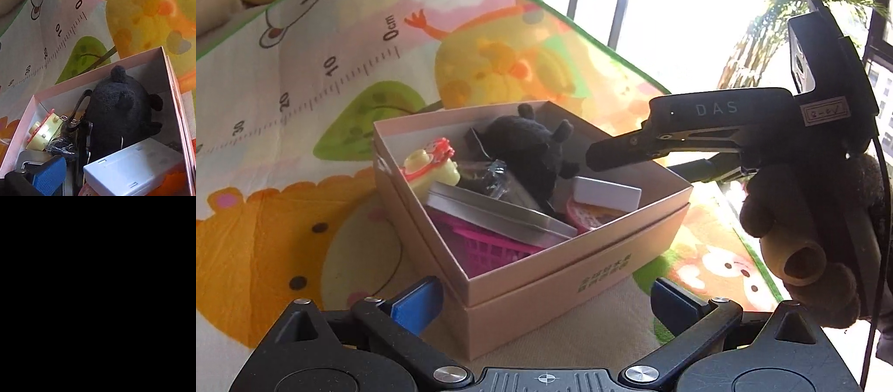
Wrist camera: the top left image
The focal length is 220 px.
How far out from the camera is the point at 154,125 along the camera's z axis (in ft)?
0.740

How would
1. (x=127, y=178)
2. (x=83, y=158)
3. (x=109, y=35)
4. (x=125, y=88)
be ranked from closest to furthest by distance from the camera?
(x=127, y=178), (x=83, y=158), (x=125, y=88), (x=109, y=35)

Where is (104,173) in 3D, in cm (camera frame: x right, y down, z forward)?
(0.4, 5.7, 16.5)

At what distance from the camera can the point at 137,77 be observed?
0.909 ft

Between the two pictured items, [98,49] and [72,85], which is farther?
[98,49]

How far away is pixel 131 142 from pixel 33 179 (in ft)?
0.424

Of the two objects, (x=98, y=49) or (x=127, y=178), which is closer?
(x=127, y=178)

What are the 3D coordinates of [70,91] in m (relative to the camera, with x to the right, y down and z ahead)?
(-0.038, -0.009, 0.306)

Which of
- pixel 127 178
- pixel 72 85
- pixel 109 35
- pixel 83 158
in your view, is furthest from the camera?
pixel 109 35

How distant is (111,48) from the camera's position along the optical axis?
391mm

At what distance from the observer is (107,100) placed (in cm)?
22.3

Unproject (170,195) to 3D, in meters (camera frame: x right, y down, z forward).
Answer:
(0.053, 0.075, 0.154)

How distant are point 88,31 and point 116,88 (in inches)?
9.01

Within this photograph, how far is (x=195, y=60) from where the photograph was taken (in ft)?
0.897

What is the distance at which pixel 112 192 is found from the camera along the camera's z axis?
146 millimetres

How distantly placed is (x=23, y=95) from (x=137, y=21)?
343 millimetres

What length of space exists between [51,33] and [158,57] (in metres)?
0.362

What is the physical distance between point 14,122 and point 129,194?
13.92 inches

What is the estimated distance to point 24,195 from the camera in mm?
73

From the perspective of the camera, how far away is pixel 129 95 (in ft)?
0.677

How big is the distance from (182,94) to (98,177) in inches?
6.37

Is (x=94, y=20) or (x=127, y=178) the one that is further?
(x=94, y=20)

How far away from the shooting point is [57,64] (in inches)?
20.62
